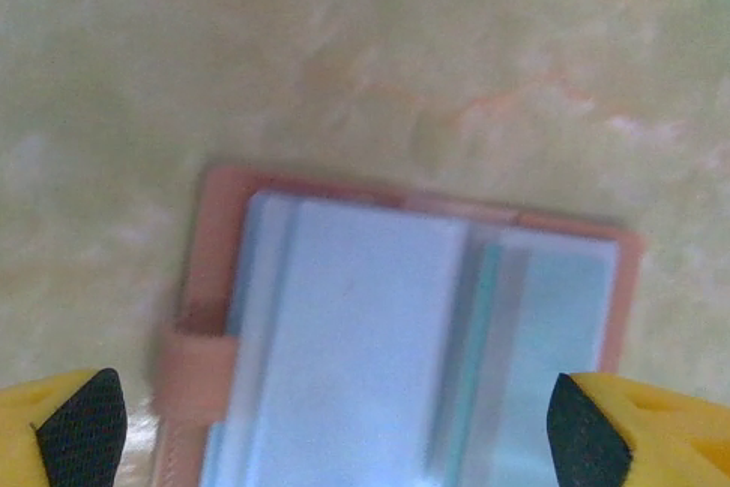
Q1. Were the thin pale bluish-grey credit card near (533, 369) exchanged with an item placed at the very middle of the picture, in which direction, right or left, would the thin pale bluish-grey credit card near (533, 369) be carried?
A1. left

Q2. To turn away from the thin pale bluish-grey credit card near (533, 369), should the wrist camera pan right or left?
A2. left

